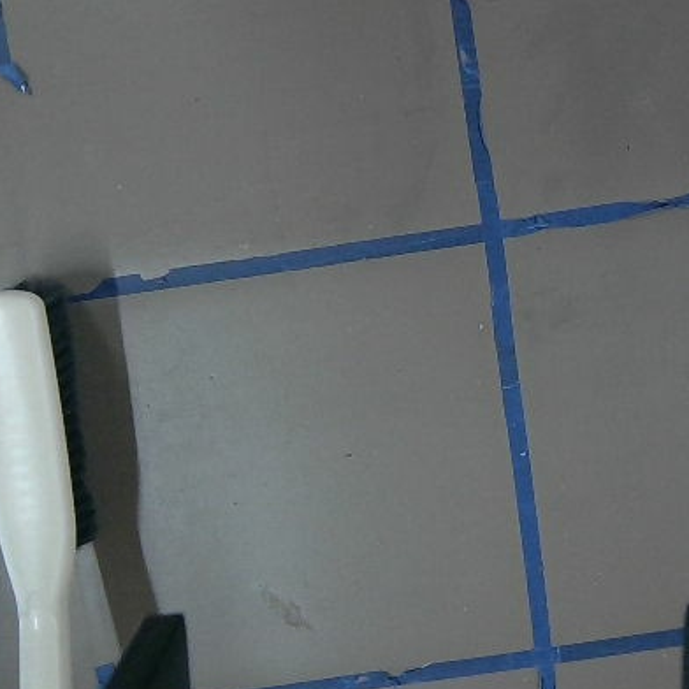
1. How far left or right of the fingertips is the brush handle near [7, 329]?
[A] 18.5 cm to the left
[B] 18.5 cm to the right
[A]
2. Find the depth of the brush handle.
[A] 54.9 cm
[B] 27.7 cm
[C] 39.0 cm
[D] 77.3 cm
[C]
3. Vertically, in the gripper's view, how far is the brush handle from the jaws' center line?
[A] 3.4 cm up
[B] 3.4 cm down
[A]
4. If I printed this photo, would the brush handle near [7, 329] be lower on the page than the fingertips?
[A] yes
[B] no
[B]
